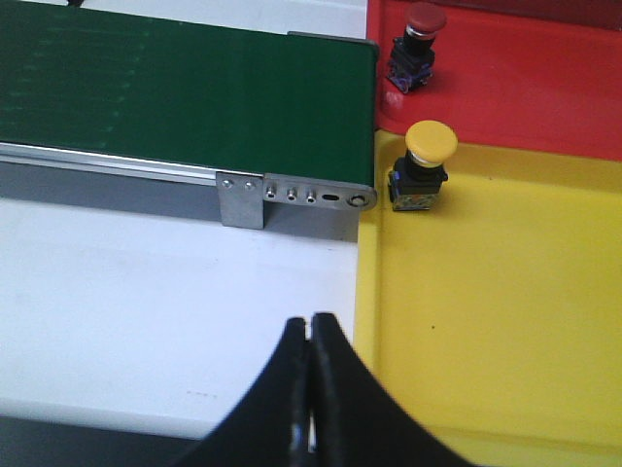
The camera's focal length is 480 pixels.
more remote of the yellow button located at (431,143) and the red tray located at (525,87): red tray
the yellow tray located at (487,311) vs the red button located at (425,18) nearer: yellow tray
distance from the red tray located at (525,87) to the yellow button located at (431,143) (cm): 21.8
the spot at (583,37) distance from viewpoint (cm): 54.5
how much farther the spot at (396,261) is than the spot at (386,451) (cm): 31.5
the red button located at (425,18) to the yellow tray located at (487,311) straight line (cm): 25.6
the spot at (403,392) or the spot at (575,214) farther away: spot at (575,214)
